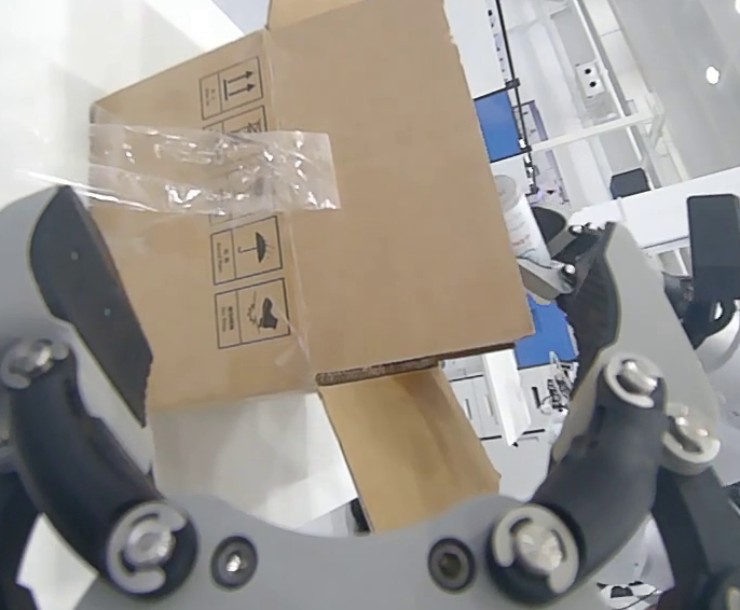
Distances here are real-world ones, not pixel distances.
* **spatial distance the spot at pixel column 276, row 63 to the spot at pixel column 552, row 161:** 6.521 metres
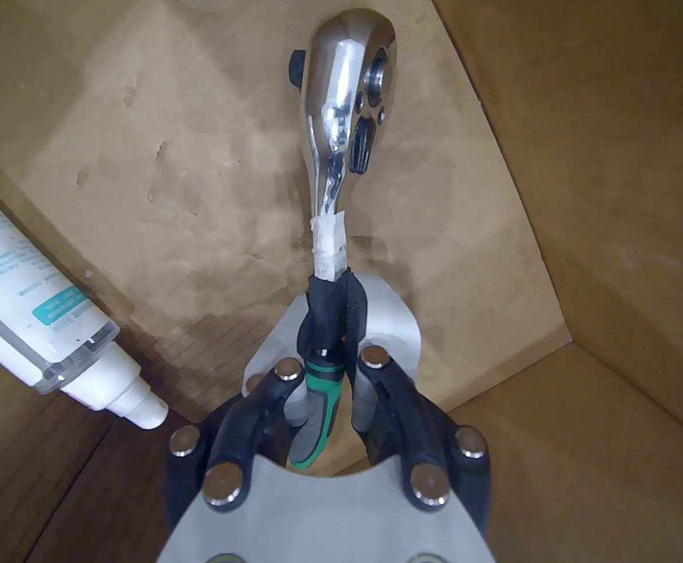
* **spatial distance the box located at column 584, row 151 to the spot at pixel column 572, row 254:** 0.054 metres
